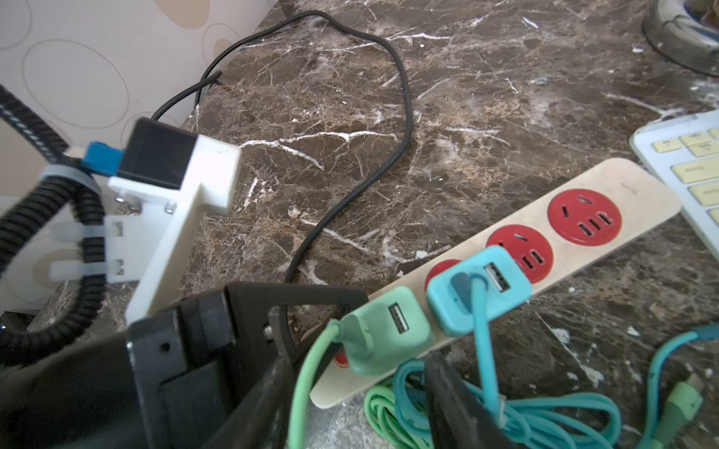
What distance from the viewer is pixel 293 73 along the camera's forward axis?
15.12 inches

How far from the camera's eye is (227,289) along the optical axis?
10.5 cm

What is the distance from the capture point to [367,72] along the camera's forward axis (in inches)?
13.04

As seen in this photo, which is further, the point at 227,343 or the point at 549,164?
the point at 549,164

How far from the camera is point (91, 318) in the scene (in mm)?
103

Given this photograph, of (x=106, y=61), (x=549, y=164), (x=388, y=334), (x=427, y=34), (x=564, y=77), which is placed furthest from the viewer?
(x=106, y=61)

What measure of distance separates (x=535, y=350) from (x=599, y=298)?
0.170 ft

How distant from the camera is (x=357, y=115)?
30.0cm

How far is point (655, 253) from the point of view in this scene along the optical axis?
16.1 centimetres

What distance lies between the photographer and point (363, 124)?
11.44 inches

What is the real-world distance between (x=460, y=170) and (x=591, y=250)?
0.112 metres

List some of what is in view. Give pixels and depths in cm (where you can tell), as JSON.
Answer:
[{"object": "green charger", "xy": [385, 330], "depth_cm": 13.5}, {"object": "green cable", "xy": [308, 381]}, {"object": "cream power strip", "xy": [606, 186], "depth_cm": 15.5}, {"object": "blue charger", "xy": [475, 292]}]

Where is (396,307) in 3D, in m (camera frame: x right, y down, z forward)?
(0.021, 0.044, 0.138)

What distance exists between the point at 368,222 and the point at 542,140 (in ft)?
0.540

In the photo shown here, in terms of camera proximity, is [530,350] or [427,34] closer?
[530,350]

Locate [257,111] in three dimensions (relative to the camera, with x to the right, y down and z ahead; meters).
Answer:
(-0.148, -0.153, 0.369)

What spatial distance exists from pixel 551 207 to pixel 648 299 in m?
0.075

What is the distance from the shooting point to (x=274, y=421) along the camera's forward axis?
79 mm
